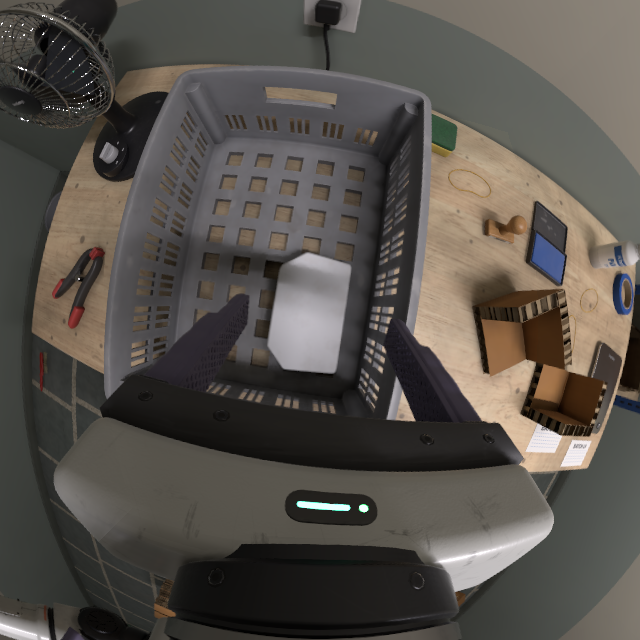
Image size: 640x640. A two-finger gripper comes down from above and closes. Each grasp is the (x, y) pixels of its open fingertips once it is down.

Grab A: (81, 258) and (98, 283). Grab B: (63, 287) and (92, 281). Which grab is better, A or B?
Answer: A

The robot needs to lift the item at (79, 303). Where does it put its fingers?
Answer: [[65, 274], [90, 295]]

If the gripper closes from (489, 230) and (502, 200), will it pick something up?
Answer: No

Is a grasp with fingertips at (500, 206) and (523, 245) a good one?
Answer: Yes

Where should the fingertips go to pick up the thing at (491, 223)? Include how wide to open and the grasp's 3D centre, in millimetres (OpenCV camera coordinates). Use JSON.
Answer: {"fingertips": [[508, 214], [515, 240]], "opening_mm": 43, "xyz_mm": [314, -152, 361]}

